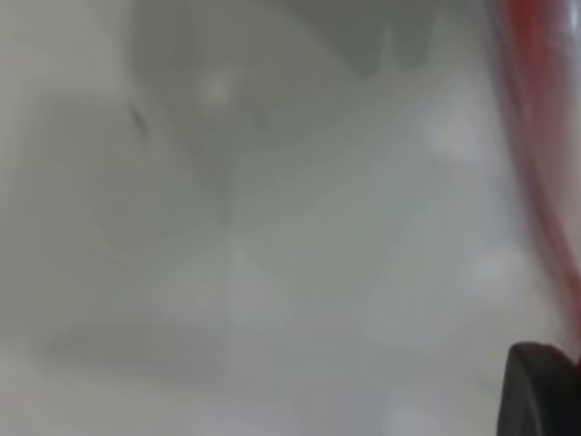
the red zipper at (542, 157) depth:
0.206 m
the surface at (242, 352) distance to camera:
0.210 m
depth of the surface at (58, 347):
0.198 m
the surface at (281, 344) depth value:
0.212 m
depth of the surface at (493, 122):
0.198 m
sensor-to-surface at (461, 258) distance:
0.213 m
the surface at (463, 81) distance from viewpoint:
0.191 m
